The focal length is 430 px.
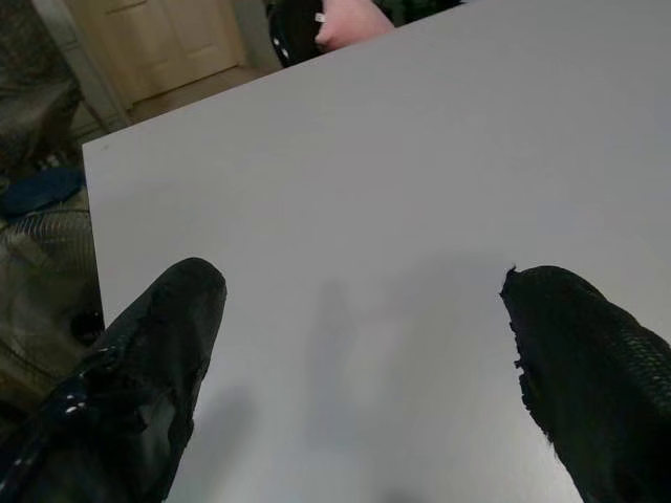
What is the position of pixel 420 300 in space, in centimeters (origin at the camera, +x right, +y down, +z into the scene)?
(3.8, 2.5, 19.7)

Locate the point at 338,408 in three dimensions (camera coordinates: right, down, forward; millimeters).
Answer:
(0, 64, 169)

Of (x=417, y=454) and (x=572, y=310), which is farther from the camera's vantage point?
(x=417, y=454)

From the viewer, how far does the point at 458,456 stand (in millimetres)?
146

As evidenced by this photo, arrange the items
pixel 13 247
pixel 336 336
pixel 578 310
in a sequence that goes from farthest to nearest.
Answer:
pixel 13 247 > pixel 336 336 > pixel 578 310

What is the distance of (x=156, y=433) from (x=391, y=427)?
11.2 cm

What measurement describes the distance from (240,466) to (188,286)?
0.346 feet

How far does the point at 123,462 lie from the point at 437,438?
0.390ft

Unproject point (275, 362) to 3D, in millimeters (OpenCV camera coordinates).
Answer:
(-28, 51, 190)

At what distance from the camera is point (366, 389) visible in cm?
17.2

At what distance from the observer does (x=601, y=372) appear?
0.067 m

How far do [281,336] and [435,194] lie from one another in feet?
0.401

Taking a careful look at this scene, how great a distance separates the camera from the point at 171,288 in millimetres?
81

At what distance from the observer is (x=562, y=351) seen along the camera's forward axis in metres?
0.076

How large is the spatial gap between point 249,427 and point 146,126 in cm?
32.0

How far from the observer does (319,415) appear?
169 millimetres

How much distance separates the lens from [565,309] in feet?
0.252

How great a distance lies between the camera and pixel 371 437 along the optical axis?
0.520ft

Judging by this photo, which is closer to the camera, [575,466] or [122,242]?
[575,466]

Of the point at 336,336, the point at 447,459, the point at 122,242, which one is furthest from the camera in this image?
the point at 122,242

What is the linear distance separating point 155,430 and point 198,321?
2.3cm

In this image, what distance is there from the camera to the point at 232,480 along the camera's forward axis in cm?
15.7

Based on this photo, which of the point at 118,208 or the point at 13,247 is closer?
the point at 118,208
